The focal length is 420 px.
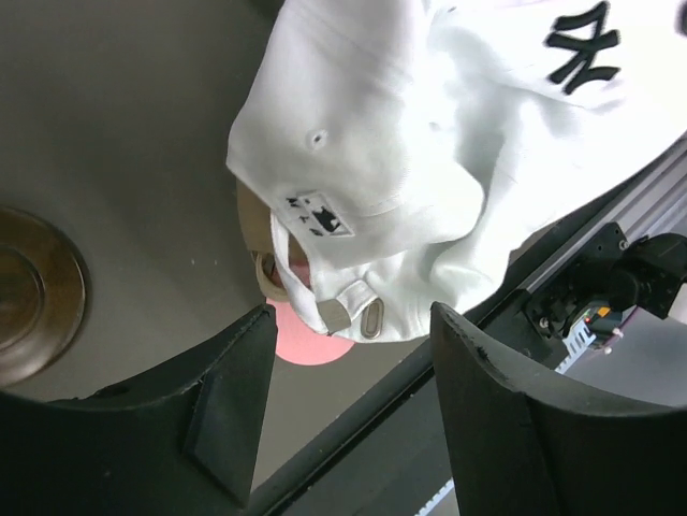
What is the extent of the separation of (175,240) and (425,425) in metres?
0.35

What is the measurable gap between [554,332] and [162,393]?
1.797ft

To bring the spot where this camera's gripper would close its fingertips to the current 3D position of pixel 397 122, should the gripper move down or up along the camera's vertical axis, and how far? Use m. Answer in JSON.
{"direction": "up", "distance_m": 0.073}

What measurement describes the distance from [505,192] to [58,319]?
36.6 centimetres

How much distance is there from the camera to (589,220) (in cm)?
59.0

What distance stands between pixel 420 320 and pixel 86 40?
1.283ft

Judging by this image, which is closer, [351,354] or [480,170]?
[480,170]

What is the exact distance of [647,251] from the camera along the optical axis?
450 mm

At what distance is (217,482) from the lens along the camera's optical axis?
87 mm

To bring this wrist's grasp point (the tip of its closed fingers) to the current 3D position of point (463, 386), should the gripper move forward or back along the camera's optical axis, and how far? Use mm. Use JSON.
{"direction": "back", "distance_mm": 47}

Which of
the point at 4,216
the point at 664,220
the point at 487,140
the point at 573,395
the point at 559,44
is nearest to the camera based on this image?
the point at 573,395

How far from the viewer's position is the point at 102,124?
38.3cm

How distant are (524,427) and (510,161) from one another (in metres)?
0.16

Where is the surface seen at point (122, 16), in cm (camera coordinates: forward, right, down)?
(38.8, -21.1, -22.6)

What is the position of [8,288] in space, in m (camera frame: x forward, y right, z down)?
(0.338, -0.278, 0.024)

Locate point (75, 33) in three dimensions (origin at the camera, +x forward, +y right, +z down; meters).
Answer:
(0.375, -0.247, -0.203)

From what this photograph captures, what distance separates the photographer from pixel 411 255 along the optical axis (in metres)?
0.23

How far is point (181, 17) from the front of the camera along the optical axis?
405mm

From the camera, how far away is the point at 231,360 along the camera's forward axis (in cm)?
9.7

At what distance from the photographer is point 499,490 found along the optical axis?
78 millimetres

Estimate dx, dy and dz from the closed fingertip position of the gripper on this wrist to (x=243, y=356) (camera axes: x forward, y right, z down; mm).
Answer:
(-44, -28, 5)

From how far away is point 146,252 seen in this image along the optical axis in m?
0.40

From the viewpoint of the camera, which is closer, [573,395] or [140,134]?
[573,395]

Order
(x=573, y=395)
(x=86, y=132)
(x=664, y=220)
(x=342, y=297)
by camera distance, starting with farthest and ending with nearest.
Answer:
(x=664, y=220)
(x=86, y=132)
(x=342, y=297)
(x=573, y=395)

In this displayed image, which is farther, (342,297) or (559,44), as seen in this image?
(342,297)

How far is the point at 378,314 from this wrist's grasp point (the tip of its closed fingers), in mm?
94

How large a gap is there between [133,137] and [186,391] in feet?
1.27
